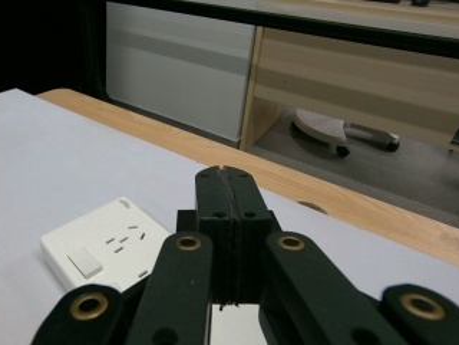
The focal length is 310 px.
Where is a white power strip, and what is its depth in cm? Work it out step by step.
Position in the image: (101, 250)
Edge pixels: (57, 276), (158, 226)
Size in the image = sqrt((158 - 57)**2 + (276 - 226)**2) = 113 px
Physical size ~ 8.8 cm
Distance = focal length * physical size / size in the image = 310 * 8.8 / 113 = 24.1 cm
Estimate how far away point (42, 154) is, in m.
0.401
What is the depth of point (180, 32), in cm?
146.1
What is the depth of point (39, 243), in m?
0.280
